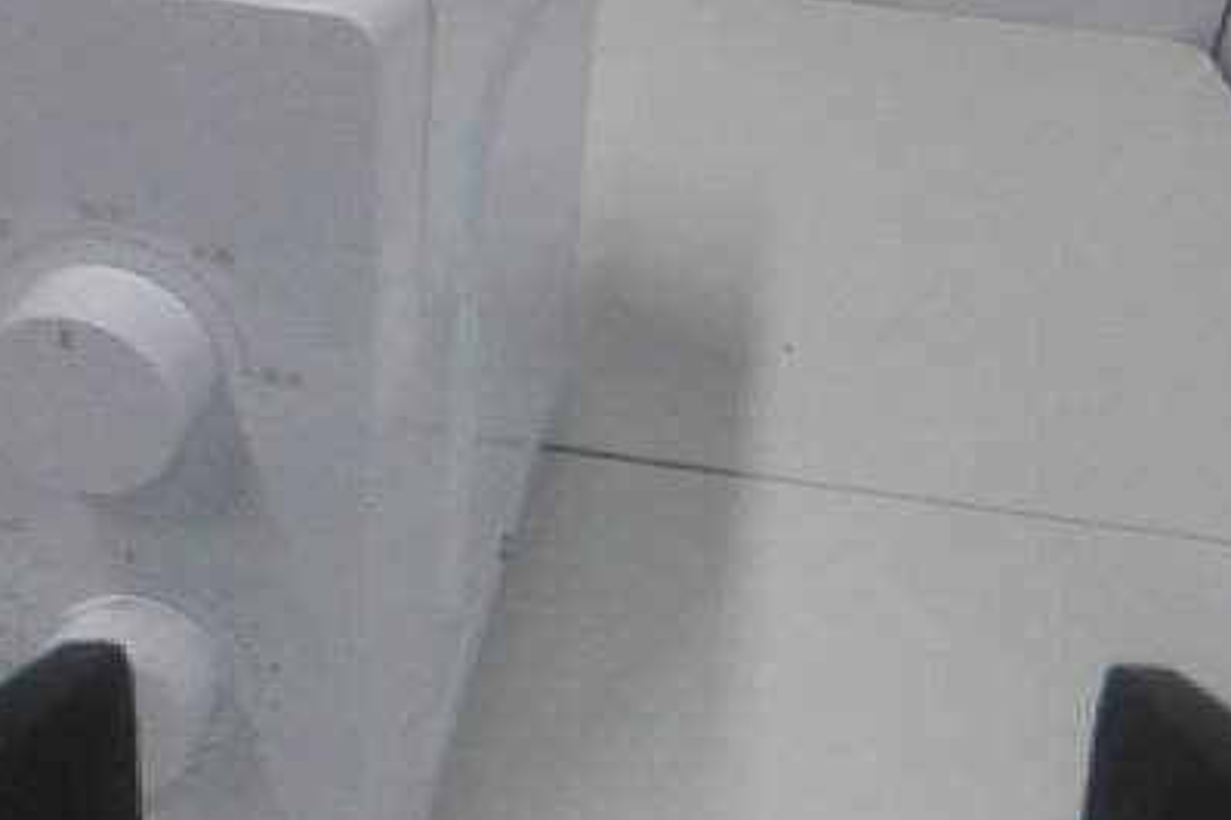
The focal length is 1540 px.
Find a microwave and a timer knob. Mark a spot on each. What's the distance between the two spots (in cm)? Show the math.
Microwave: at (118, 38), depth ≈ 24.5 cm
Timer knob: at (97, 368), depth ≈ 25.9 cm
Gap in the image plane ≈ 5.3 cm
Depth gap = 25.9 − 24.5 = 1.4 cm
Distance = √(gap in the image plane² + depth gap²) = √(5.3² + 1.4²) = 5.5 cm
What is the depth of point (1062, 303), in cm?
71.3
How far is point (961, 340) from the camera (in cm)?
67.4
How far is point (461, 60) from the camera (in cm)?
30.8
